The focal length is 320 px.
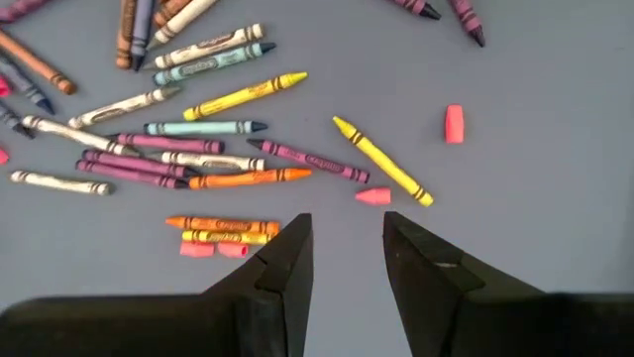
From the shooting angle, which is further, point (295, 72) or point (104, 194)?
point (104, 194)

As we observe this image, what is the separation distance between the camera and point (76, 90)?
0.237 meters

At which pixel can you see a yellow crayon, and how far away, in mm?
(381,162), 225 mm

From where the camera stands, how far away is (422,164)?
0.228m

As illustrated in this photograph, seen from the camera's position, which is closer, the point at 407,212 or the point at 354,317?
the point at 407,212

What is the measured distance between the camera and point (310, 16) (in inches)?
8.23

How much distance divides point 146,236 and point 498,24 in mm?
300

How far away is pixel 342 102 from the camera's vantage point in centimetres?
22.2

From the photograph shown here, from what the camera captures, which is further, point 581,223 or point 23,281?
point 23,281

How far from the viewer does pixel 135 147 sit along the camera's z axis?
0.801 ft

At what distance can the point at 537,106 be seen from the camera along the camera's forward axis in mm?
211

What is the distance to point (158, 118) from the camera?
9.34 inches

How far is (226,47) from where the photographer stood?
21.4cm

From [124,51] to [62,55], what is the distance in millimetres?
51

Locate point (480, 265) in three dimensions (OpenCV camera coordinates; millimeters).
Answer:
(35, 18, 67)

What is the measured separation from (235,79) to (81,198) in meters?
0.164

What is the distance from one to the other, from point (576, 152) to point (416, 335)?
8.30 inches

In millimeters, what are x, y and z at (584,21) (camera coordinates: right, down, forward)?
(164, -95, 195)

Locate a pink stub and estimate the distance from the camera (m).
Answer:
(373,196), 0.232 m
